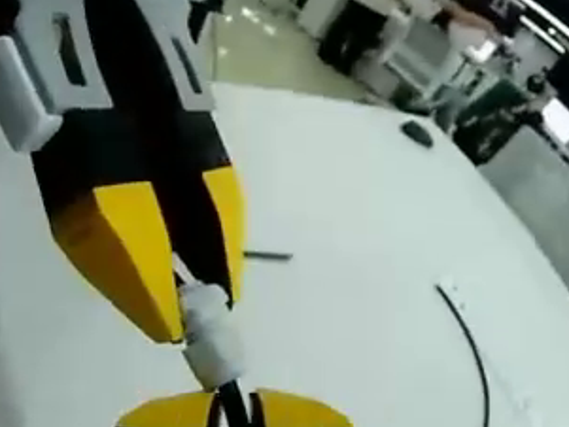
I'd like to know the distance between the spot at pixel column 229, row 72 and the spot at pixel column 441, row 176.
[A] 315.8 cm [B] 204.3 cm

B

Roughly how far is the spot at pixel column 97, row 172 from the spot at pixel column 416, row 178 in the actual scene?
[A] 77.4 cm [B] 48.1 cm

A

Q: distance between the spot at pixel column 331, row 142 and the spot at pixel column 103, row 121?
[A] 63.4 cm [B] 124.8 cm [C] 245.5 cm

A

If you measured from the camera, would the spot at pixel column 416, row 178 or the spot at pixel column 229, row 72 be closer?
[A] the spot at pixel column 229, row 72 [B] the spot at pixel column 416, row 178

B

